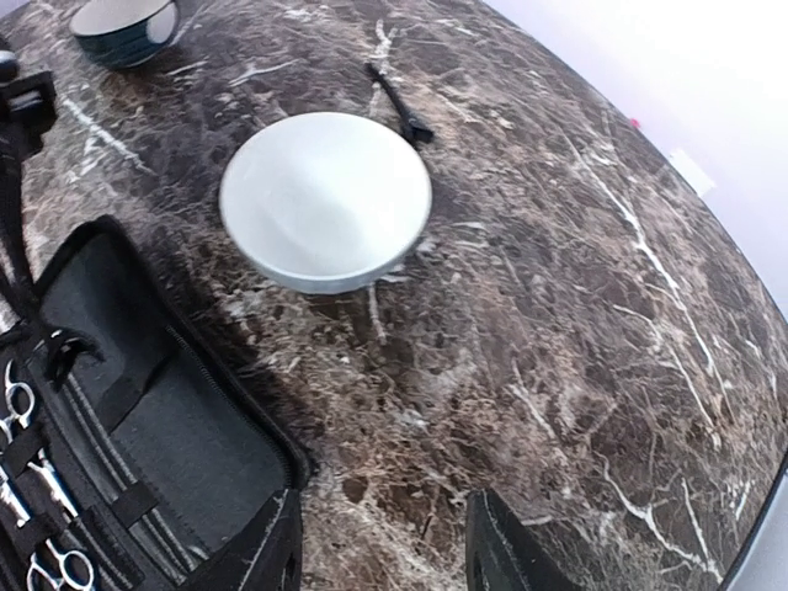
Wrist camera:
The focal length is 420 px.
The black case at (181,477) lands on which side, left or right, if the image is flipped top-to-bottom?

left

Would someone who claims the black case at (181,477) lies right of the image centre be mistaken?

yes

